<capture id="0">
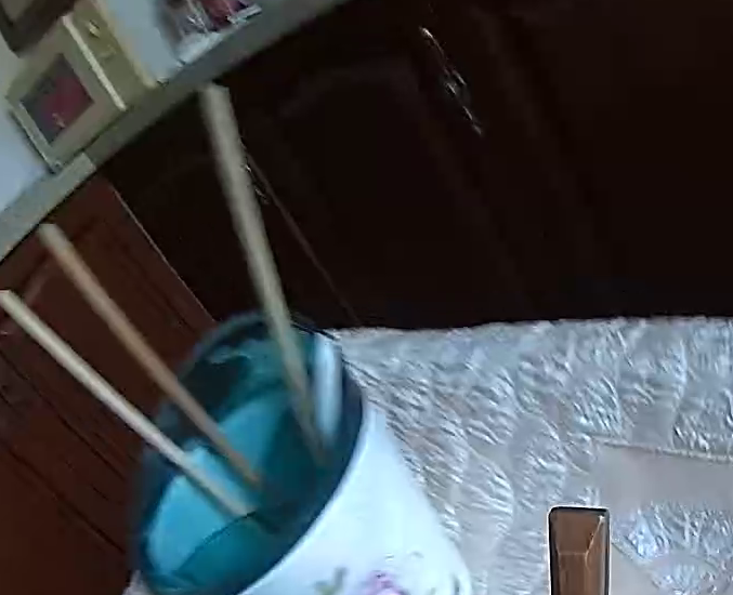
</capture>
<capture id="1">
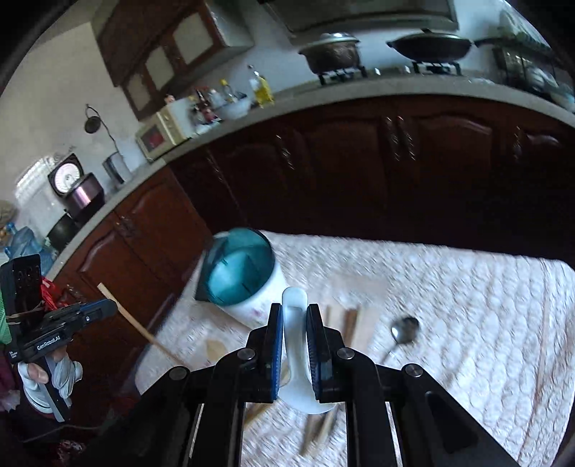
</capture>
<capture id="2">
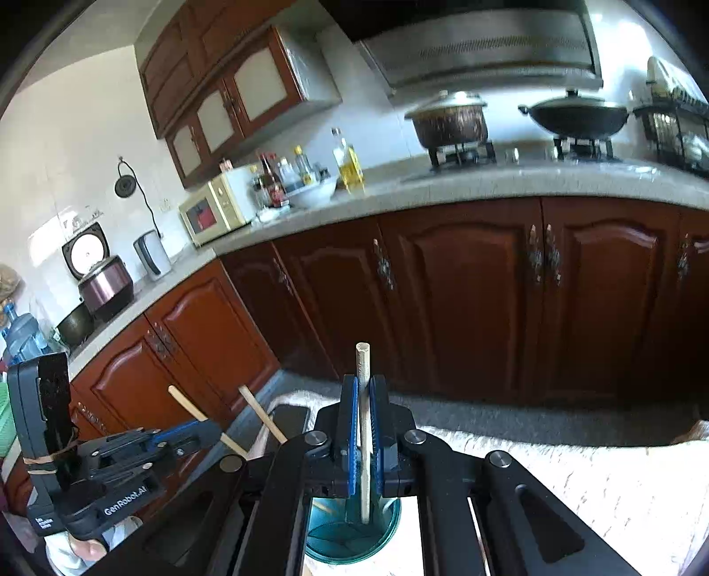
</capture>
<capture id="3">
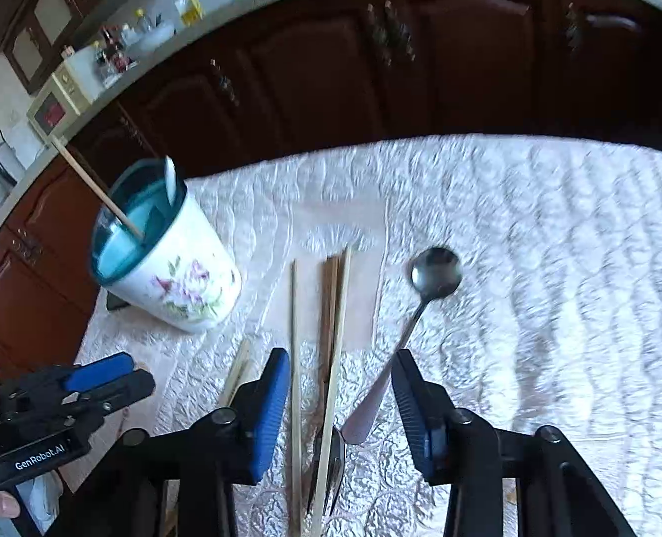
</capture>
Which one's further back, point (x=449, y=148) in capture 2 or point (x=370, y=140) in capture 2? point (x=370, y=140) in capture 2
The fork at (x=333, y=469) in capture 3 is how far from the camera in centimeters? 17.2 cm
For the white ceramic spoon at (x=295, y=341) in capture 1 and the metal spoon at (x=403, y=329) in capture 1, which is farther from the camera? the metal spoon
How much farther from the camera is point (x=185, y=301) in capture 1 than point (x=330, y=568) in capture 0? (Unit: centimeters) 27.5 cm
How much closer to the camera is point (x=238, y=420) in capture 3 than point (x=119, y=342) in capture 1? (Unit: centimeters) 82.9 cm
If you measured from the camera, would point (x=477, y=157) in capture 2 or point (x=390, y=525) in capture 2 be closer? point (x=390, y=525) in capture 2
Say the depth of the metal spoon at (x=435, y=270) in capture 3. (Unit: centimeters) 22.9 cm
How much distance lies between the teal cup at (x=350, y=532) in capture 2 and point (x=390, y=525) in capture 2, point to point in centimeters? 5.5 cm
